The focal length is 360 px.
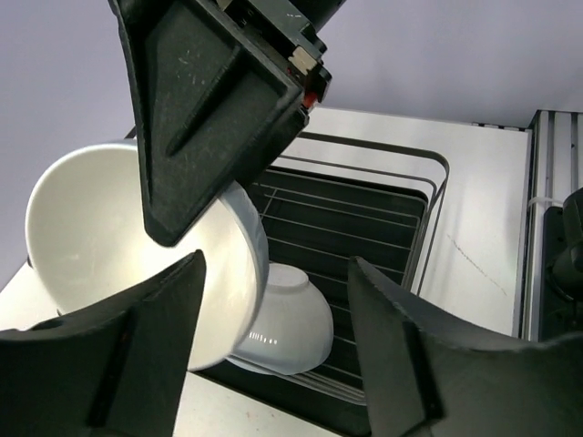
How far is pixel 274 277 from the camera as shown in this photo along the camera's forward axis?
0.316 metres

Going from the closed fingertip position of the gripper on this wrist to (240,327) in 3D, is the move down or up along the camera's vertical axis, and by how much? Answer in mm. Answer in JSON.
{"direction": "down", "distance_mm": 31}

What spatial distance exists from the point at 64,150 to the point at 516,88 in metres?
0.739

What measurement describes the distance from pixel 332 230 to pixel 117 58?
529 millimetres

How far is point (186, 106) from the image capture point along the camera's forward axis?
123mm

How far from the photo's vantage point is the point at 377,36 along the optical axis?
0.558m

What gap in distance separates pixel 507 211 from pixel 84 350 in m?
0.525

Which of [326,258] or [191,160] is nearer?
[191,160]

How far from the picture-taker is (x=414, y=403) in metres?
0.070

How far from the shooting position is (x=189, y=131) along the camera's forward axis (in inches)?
4.95

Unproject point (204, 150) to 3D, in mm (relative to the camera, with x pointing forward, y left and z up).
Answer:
(127, 31, 25)

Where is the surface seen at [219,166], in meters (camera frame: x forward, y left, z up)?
(0.127, 0.025, 0.019)

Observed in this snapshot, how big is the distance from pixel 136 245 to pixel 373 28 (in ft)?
1.699

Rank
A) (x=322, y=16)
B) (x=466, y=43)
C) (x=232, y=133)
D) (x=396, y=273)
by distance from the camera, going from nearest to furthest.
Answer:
(x=232, y=133) → (x=322, y=16) → (x=396, y=273) → (x=466, y=43)

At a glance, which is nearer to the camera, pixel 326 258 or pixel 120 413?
pixel 120 413

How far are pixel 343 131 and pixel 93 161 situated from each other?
0.504 metres

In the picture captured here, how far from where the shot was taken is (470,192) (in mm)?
499

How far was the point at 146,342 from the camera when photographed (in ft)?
0.297

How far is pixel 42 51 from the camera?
53.5 cm

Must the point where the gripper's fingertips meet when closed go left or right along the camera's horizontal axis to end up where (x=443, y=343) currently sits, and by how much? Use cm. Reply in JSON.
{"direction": "right", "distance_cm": 3.2}

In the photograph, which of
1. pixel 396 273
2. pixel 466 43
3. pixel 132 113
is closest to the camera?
pixel 396 273

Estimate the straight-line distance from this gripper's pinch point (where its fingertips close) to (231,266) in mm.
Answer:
33

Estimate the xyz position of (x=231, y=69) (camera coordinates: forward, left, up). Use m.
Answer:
(0.115, 0.019, 0.049)

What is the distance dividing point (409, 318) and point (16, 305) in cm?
63.3

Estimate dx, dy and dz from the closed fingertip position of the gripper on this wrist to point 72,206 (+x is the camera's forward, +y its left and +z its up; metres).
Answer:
(0.022, 0.100, 0.025)

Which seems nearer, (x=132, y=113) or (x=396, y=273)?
(x=396, y=273)

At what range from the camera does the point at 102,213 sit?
183 millimetres
